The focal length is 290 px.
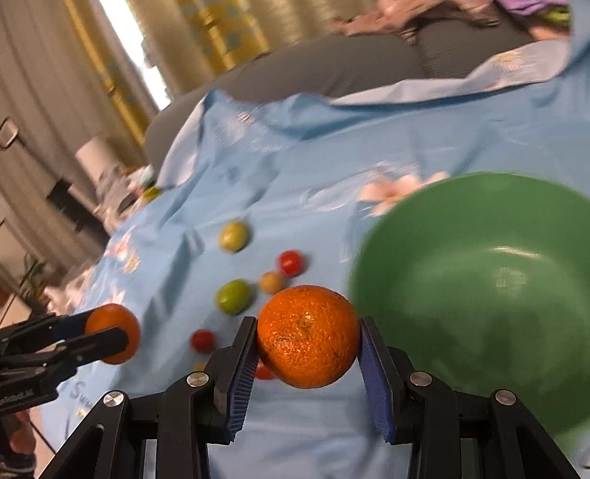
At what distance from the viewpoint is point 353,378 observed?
0.586 ft

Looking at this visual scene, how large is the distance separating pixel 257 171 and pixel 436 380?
18.63 inches

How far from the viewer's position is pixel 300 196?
0.373 metres

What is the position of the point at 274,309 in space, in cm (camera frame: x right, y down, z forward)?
(-0.8, 2.6, 10.9)

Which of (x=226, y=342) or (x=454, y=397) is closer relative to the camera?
(x=454, y=397)

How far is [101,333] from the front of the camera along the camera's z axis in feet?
0.495

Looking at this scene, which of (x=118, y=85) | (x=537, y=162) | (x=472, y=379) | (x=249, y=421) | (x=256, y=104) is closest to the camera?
(x=472, y=379)

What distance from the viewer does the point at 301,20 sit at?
2.636 feet

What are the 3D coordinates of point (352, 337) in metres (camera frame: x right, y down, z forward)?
(0.021, 0.036, 0.102)

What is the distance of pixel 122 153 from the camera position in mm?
1206

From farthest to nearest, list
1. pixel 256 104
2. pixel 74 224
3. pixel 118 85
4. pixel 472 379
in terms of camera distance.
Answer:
pixel 74 224
pixel 118 85
pixel 256 104
pixel 472 379

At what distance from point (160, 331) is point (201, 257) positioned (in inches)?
5.13

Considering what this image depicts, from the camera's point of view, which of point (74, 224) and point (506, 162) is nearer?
point (506, 162)

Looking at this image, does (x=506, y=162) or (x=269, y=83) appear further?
(x=269, y=83)

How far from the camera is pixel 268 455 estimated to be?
172 mm

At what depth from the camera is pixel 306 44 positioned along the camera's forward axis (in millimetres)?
573

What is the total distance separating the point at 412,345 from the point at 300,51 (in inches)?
24.94

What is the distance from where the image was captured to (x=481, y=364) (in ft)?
0.532

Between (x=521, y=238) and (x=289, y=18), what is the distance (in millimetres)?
990

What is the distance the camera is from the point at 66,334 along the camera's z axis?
0.170m

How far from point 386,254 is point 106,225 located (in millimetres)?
881

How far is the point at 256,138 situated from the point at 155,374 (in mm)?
517

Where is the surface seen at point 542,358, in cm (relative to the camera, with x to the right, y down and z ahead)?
(17.4, 8.3, 13.9)
